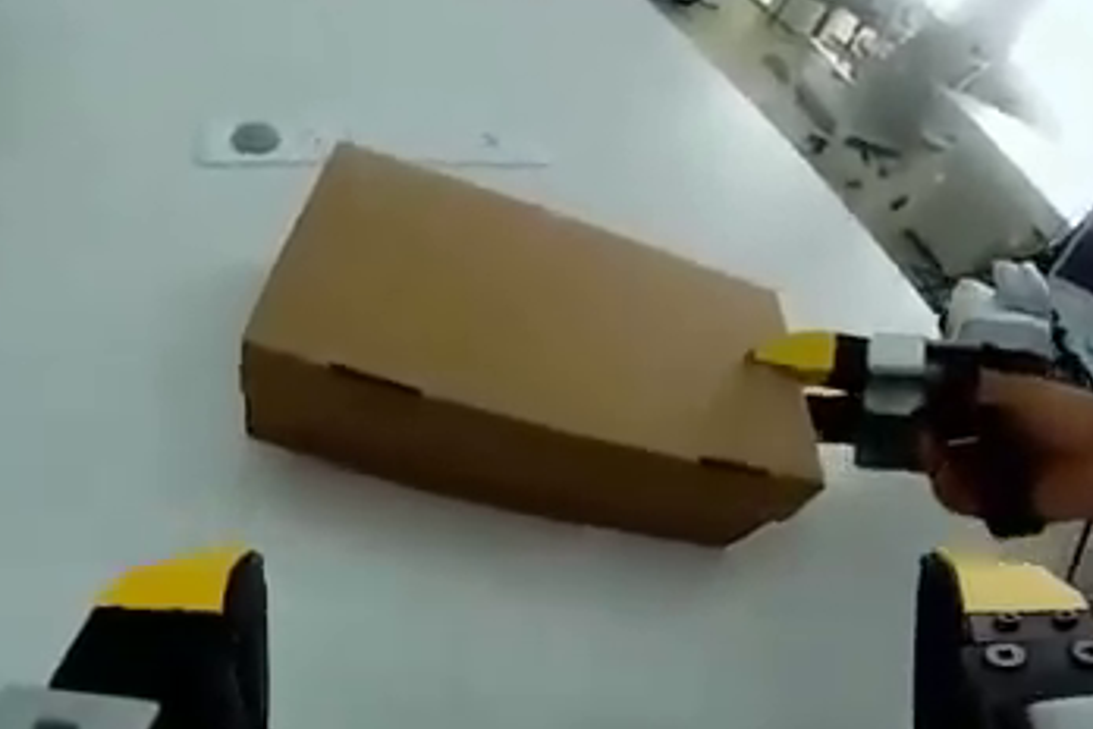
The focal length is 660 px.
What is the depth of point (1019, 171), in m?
1.781
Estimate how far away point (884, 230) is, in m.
2.789
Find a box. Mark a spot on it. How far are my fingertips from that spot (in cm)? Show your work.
Where the fingertips would meet: at (568, 530), depth ≈ 12.4 cm
Box: at (453, 340), depth ≈ 30.2 cm
Forward = object depth - fingertip depth = 30.2 - 12.4 = 17.8 cm
Right of the fingertips ≈ -5.6 cm
Down from the fingertips ≈ -2.0 cm
Straight-line distance = √(forward² + right² + down²) = √(17.8² + (-5.6)² + (-2.0)²) = 18.8 cm
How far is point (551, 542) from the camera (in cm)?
34.5
